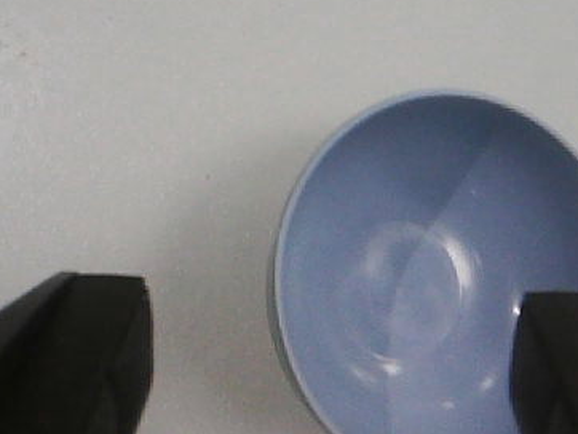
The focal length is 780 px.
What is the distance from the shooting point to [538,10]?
35.0 centimetres

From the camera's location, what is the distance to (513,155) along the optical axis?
29.1cm

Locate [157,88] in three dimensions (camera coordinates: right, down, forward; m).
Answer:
(-0.057, -0.056, 0.344)

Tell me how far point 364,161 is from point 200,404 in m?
0.118

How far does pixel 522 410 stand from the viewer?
10.8cm

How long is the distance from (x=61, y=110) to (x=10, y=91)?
0.076ft

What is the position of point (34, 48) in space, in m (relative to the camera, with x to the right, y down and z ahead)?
(-0.110, -0.074, 0.347)

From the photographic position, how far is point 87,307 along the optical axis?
0.106 meters

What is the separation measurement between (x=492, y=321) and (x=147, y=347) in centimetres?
23.2

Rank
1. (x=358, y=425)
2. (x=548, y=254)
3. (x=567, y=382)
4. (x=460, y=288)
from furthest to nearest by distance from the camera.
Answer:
1. (x=460, y=288)
2. (x=548, y=254)
3. (x=358, y=425)
4. (x=567, y=382)

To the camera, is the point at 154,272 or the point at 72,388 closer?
the point at 72,388

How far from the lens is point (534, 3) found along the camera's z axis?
351 mm

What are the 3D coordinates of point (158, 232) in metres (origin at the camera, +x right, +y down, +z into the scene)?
(-0.054, 0.006, 0.334)

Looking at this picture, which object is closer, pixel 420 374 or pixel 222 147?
pixel 420 374

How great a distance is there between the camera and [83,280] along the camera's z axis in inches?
4.40

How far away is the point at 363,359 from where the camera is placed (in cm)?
30.9

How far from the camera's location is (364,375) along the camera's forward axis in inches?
12.01

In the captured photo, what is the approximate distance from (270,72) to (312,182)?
87 millimetres

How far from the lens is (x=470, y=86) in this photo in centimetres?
34.5

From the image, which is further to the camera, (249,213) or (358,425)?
(249,213)

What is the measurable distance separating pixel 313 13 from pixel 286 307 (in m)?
0.141

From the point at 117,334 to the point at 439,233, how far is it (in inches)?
9.28

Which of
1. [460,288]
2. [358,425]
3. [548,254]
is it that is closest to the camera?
[358,425]
